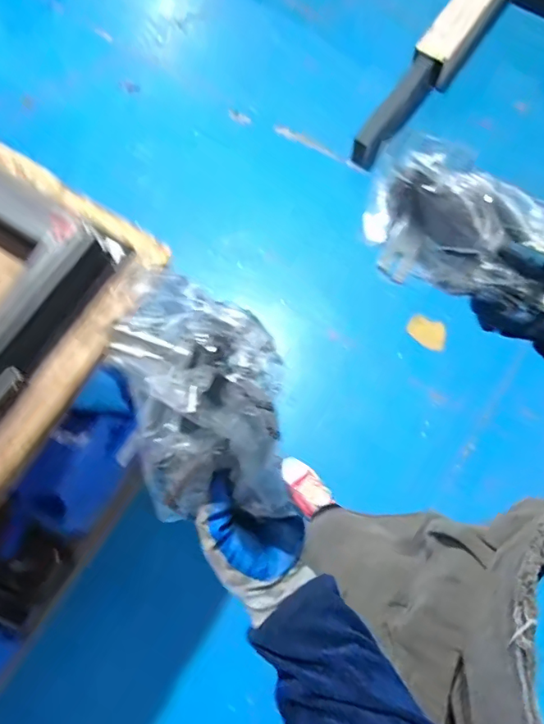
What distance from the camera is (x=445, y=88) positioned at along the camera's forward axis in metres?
1.620

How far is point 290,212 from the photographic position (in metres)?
1.677

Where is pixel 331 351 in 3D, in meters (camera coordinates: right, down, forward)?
(0.176, -0.030, 1.493)

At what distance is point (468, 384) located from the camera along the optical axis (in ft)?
4.555

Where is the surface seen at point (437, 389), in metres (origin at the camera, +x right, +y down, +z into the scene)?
(0.471, 0.078, 1.413)

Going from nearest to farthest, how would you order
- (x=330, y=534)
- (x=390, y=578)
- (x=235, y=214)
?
(x=390, y=578) < (x=330, y=534) < (x=235, y=214)

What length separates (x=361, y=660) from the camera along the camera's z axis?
13.81 inches

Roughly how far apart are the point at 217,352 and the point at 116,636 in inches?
56.05

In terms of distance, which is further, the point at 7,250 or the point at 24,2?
the point at 24,2

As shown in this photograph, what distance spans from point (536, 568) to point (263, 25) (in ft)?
6.575

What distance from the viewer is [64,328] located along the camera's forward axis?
0.622 m

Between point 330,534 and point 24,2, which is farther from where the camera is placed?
point 24,2

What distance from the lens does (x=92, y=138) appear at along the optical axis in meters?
1.622

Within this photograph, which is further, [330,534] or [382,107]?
[382,107]

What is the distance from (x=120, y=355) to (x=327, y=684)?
0.868ft

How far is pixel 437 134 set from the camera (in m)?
1.686

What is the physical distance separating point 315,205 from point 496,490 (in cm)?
103.9

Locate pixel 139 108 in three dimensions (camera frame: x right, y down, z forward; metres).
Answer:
(-0.414, -0.789, 1.625)

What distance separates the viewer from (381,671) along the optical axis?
352mm

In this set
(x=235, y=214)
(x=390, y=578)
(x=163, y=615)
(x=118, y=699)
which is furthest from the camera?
(x=235, y=214)

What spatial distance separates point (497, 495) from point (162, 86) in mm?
1573

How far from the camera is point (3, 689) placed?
105.7cm

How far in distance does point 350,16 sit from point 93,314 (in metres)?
1.918
